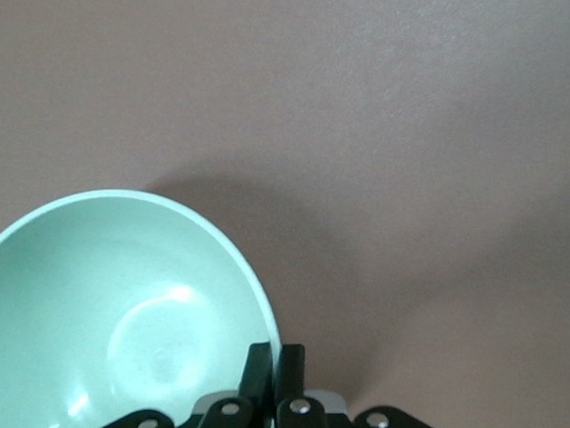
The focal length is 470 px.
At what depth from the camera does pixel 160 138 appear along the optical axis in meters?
0.224

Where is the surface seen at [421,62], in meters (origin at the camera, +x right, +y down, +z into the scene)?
(0.063, -0.069, 0.209)

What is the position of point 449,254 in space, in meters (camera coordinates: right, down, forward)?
(0.073, 0.018, 0.206)

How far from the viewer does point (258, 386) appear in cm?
13.4

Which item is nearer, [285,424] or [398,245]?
[285,424]

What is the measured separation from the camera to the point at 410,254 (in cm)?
20.8

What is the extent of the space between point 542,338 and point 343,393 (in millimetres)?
90

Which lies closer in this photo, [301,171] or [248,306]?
[248,306]

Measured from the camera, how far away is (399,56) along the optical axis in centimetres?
21.1

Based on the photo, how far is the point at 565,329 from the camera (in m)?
0.199

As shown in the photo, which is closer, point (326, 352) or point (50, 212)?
point (50, 212)

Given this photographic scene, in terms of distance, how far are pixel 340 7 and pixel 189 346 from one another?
168 mm

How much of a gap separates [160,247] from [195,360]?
0.054 metres

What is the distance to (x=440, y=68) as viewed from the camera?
208 mm

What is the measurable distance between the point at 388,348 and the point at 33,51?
0.724ft

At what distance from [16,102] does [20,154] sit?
0.026 m

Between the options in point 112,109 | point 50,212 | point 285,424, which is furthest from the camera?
point 112,109

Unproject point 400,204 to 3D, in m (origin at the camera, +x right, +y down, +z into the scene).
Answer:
(0.052, -0.004, 0.209)

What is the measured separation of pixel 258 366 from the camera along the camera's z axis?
0.475 ft

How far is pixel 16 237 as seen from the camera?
0.173 metres

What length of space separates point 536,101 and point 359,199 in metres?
0.091

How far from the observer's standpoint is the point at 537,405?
0.656 ft

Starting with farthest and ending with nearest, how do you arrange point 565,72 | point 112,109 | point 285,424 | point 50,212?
point 112,109 > point 565,72 > point 50,212 > point 285,424
